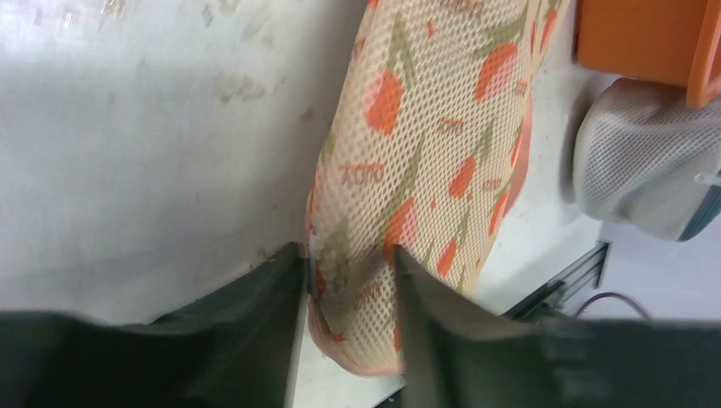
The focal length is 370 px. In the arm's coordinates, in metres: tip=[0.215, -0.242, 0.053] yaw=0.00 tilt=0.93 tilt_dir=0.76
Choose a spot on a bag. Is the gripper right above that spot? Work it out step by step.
Bag: pixel (650, 139)
Going straight down, the gripper lands at: (345, 250)
Error right in the image ~ 0.351 m
Error up in the image ~ 0.020 m
Image right, in the arm's axes = (cos(yaw), sin(yaw)) = (cos(0.00), sin(0.00)) = (1.000, 0.000)
Image up, in the arm's axes = (-sin(yaw), cos(yaw)) = (0.000, 1.000)
Move = error right * image right + error up * image up = 0.351 * (1.000, 0.000) + 0.020 * (0.000, 1.000) = (0.351, 0.020) m
Target = tip + move = (0.215, -0.242) + (0.351, 0.020) = (0.566, -0.222) m
Distance to move = sqrt(0.351**2 + 0.020**2) = 0.352 m
Lined up (within 0.02 m)? 0.352 >= 0.02, so no
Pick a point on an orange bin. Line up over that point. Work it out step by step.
Orange bin: pixel (647, 38)
Going straight down, the gripper lands at: (345, 250)
Error right in the image ~ 0.303 m
Error up in the image ~ 0.105 m
Image right, in the arm's axes = (cos(yaw), sin(yaw)) = (cos(0.00), sin(0.00)) = (1.000, 0.000)
Image up, in the arm's axes = (-sin(yaw), cos(yaw)) = (0.000, 1.000)
Move = error right * image right + error up * image up = 0.303 * (1.000, 0.000) + 0.105 * (0.000, 1.000) = (0.303, 0.105) m
Target = tip + move = (0.215, -0.242) + (0.303, 0.105) = (0.518, -0.137) m
Distance to move = sqrt(0.303**2 + 0.105**2) = 0.321 m
Lined up before moving (within 0.02 m)? 0.321 >= 0.02, so no
